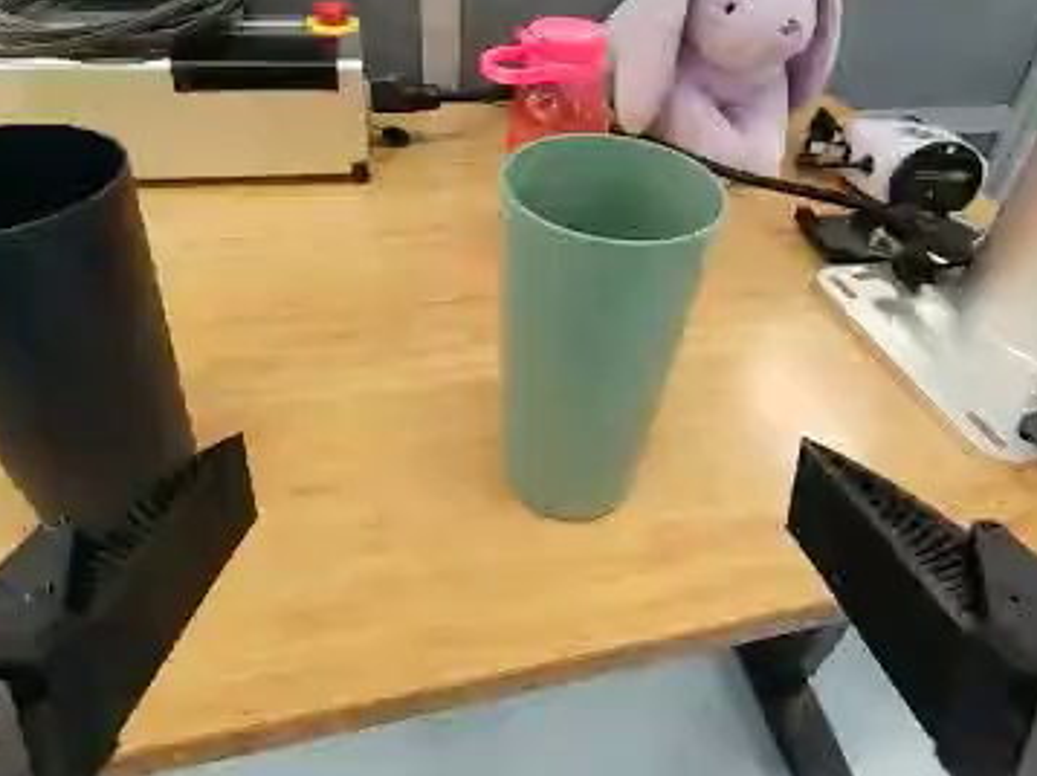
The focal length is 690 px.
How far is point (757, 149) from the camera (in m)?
0.614
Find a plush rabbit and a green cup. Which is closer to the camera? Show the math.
Plush rabbit: at (725, 36), depth ≈ 55.6 cm
Green cup: at (598, 262), depth ≈ 23.2 cm
Compare the depths: 23.2 < 55.6
Closer to the camera: green cup
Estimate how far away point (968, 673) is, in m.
0.112
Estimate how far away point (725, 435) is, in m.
0.379
